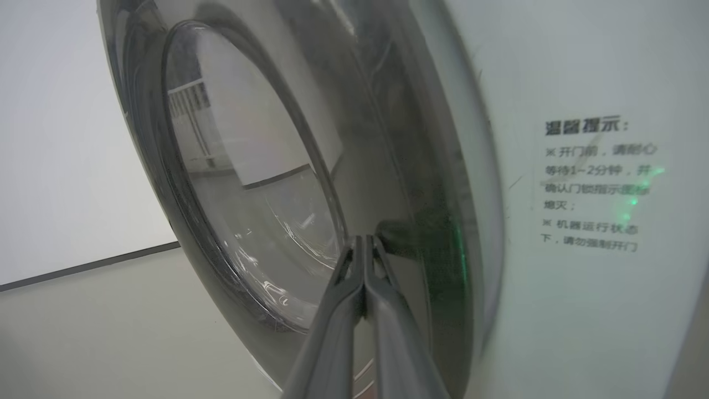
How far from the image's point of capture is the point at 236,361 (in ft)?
2.18

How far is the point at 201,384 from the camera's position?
2.050 ft

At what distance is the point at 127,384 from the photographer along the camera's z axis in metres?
0.67

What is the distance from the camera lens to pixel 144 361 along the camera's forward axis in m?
0.73

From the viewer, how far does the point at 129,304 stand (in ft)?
3.31

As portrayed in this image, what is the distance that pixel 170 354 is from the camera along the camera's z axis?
739 mm

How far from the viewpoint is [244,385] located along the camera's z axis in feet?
1.96

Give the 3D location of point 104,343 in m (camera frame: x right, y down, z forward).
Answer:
(-0.791, 0.468, 0.836)

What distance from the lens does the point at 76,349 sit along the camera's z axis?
0.83m

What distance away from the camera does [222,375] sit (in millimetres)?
639

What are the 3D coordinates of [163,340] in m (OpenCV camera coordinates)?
(-0.568, 0.430, 0.803)

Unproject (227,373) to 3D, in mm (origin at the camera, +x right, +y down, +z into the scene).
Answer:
(-298, 420, 640)
